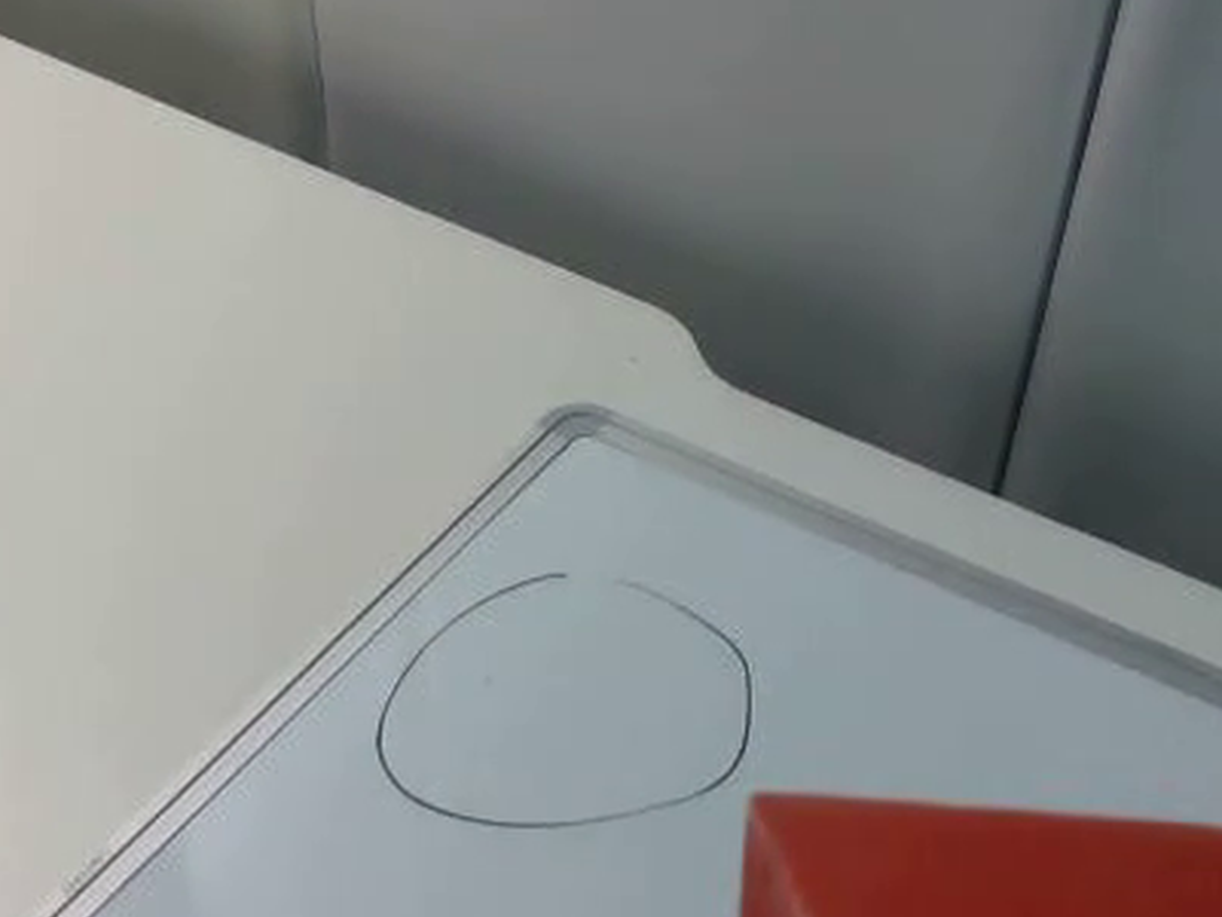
need width of the hand-drawn circle at <560, 698>
A rough figure will do. Tell me briefly.
=> Somewhere near 5 in.
Work out how far the hand-drawn circle at <560, 698> is from the camera's viewpoint. A rough figure will do. Tell me briefly.
=> 27 in or so.
